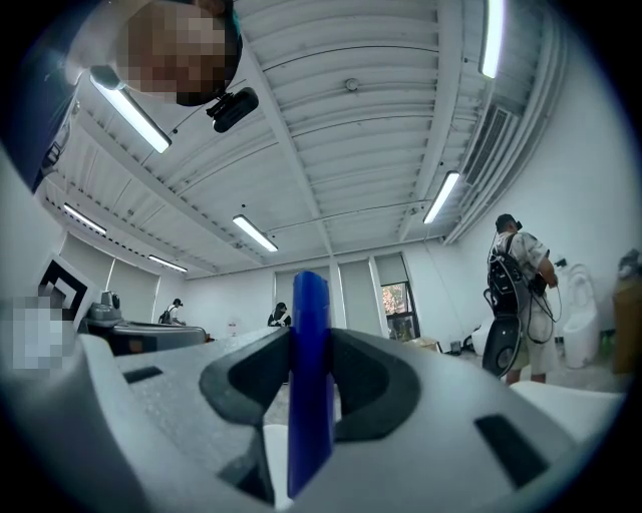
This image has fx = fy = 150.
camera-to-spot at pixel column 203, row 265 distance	384 cm
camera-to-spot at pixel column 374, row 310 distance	310 cm
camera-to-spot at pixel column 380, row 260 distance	351 cm
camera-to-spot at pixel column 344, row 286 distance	350 cm
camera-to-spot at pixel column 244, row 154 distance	141 cm
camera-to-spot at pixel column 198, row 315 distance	398 cm
